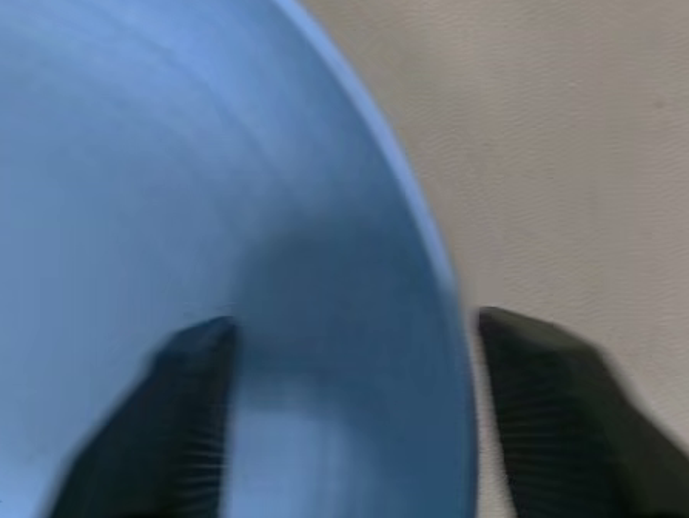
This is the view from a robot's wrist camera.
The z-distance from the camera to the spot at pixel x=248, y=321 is 10.5 cm.
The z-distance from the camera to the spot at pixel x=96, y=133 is 10.4 cm.
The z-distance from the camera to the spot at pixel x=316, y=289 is 10.3 cm.
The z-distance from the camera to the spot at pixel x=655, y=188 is 11.8 cm.
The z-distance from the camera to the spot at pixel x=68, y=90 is 10.4 cm.
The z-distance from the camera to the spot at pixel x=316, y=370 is 10.3 cm.
